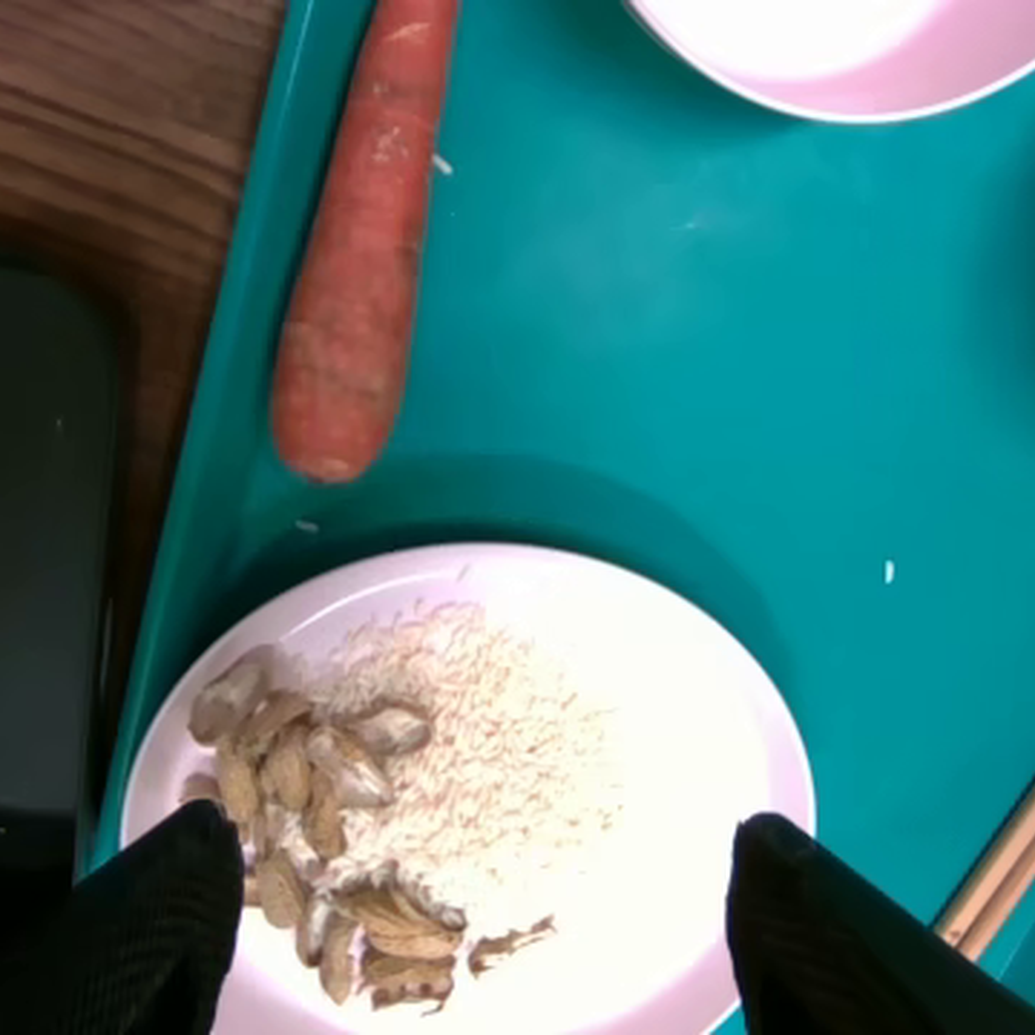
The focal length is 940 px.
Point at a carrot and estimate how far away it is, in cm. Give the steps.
Position in the image: (343, 363)
Edges: (313, 228), (421, 246)
Size in the image = √((421 − 313)² + (246 − 228)²) = 109 px
Actual size ≈ 2.3 cm
Depth = focal length × actual size / size in the image = 940 × 2.3 / 109 = 19.8 cm
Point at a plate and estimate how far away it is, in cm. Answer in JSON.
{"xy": [631, 973], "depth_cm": 28.4}
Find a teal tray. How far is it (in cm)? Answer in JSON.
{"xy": [751, 401], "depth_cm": 23.7}
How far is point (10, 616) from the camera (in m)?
0.24
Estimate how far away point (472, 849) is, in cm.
25.0
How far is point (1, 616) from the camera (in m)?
0.24
